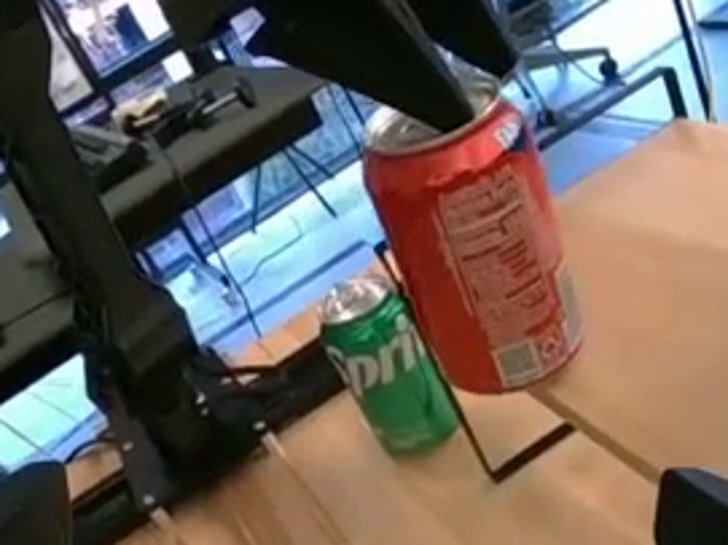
**How far off is the surface at (x=299, y=232) from whoever took this picture?
Options: 345.2 centimeters | 159.0 centimeters**
345.2 centimeters

**From the camera's point of view, is the surface at (x=103, y=60) or the surface at (x=578, y=334) farther away?
Options: the surface at (x=103, y=60) | the surface at (x=578, y=334)**
the surface at (x=103, y=60)

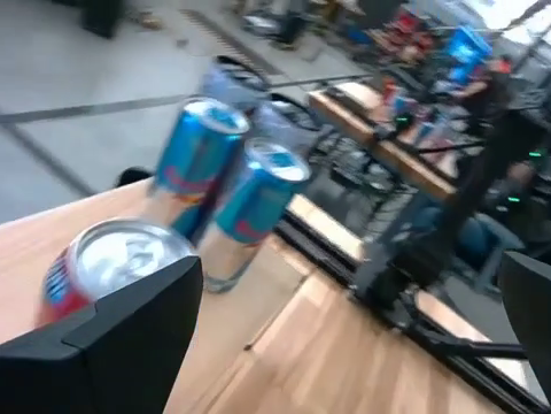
**How far off is the surface at (x=546, y=174) from whoever took this picture?
Options: 38.7 centimeters | 23.6 centimeters**
23.6 centimeters

**From the camera's point of view, is the surface at (x=548, y=162) or the surface at (x=483, y=232) farther away?
Options: the surface at (x=548, y=162) | the surface at (x=483, y=232)**
the surface at (x=483, y=232)

